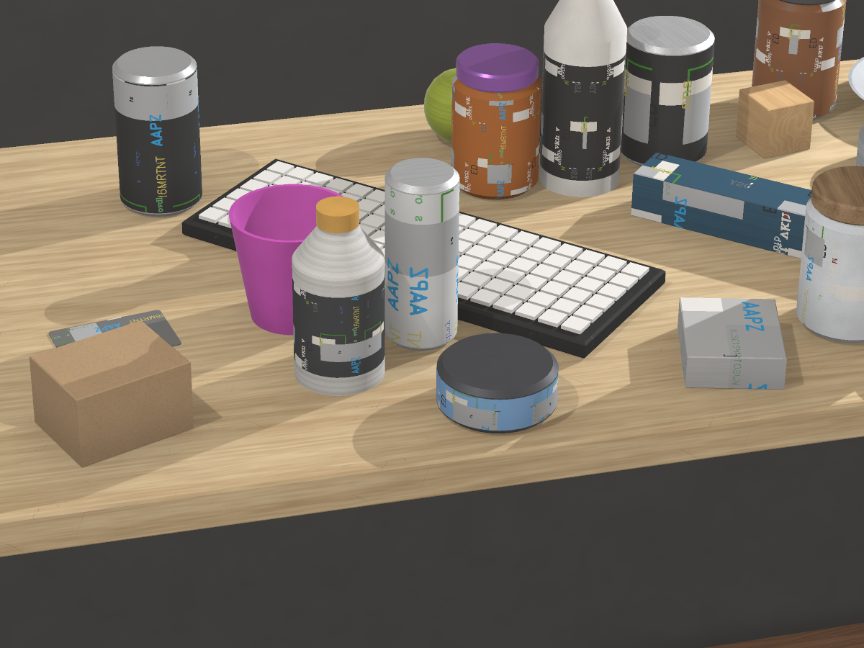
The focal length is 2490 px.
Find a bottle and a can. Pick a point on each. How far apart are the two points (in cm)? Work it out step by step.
Bottle: at (338, 304), depth ≈ 171.8 cm
Can: at (667, 88), depth ≈ 202.2 cm
Offset across the image ≈ 31.1 cm
Depth offset = 202.2 - 171.8 = 30.4 cm
Total distance = √(offset across the image² + depth offset²) = √(31.1² + 30.4²) = 43.5 cm
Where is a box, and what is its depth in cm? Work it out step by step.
Pixel: (731, 343)
Edges: (680, 342), (784, 344)
Span in pixels = √((784 - 680)² + (344 - 342)²) = 104 px
Actual span ≈ 7.4 cm
Depth = focal length · actual span / span in pixels = 2490 · 7.4 / 104 = 177.2 cm
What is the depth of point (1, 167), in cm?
205.8
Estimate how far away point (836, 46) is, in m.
2.117
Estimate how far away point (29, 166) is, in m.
2.059
